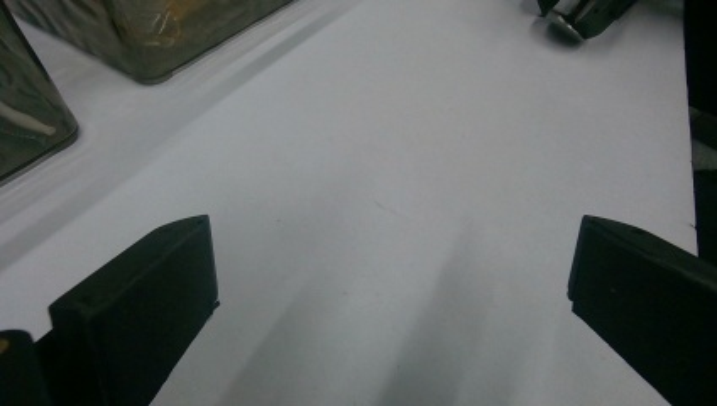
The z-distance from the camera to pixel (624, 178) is 19.0 cm.
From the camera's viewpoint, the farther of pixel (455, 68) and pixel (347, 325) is pixel (455, 68).
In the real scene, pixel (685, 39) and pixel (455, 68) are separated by 25.1 cm, point to point.
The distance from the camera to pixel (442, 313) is 13.4 cm.
